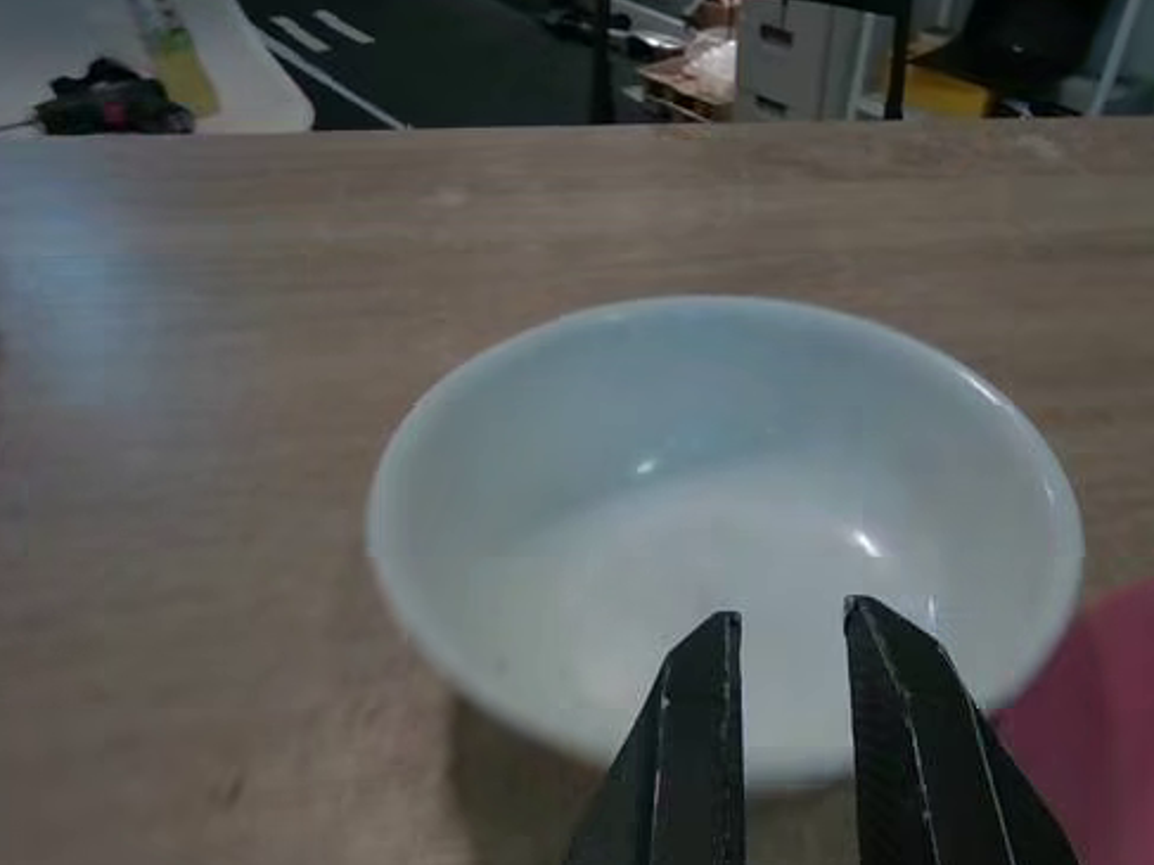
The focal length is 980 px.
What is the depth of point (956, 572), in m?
0.238
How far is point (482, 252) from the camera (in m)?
0.393
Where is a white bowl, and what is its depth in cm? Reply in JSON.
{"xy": [640, 470], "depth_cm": 25.8}
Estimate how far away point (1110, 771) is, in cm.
20.3
